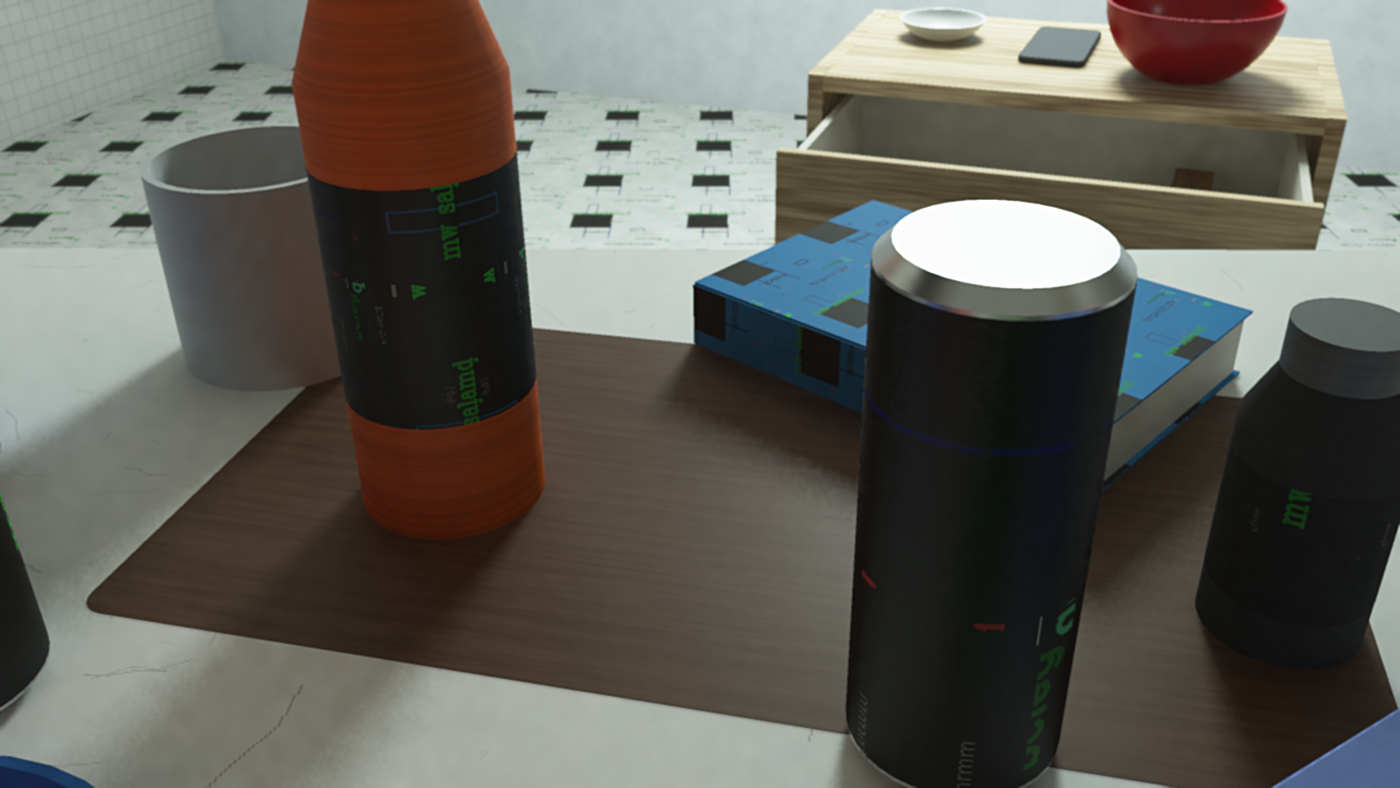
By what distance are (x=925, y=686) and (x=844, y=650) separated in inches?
2.62

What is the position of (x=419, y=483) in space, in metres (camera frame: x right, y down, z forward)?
(-0.086, 0.027, 0.390)

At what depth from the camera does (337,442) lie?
0.452 metres

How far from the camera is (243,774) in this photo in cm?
31.6

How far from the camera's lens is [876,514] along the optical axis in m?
0.278

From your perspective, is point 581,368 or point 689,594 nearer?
point 689,594

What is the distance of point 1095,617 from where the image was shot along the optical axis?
36.3 centimetres

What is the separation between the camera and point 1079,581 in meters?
0.280

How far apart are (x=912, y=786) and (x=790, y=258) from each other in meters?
0.265

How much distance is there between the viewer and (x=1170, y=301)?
48.1cm

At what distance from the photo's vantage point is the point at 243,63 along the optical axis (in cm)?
396.4

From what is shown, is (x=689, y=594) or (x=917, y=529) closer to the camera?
(x=917, y=529)

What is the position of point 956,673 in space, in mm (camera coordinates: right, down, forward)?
(57, 62, 282)

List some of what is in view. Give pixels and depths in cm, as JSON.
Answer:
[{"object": "bottle", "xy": [1309, 492], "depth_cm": 31.8}, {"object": "mug", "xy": [242, 258], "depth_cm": 45.8}]

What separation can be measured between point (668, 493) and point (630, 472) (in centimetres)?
1.8

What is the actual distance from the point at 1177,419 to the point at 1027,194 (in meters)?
0.739

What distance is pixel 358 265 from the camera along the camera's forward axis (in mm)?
357

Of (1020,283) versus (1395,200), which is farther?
(1395,200)
